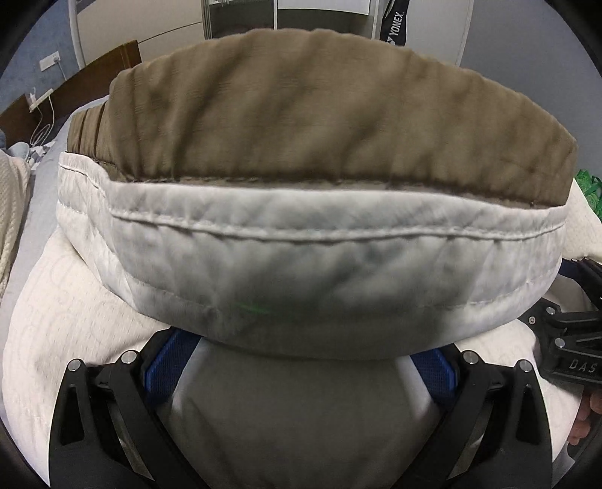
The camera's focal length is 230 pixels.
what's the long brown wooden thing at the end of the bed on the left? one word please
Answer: headboard
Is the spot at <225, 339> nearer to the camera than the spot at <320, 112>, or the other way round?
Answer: The spot at <320, 112>
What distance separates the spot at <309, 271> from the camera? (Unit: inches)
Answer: Approximately 2.2 in
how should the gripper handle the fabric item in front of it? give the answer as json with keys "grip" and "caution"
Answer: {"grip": "pinch the fabric gently but firmly by its edge", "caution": "avoid catching the bedding underneath"}
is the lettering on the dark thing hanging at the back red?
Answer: no, the lettering on it is white.
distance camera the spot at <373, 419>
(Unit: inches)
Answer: Approximately 2.8 in
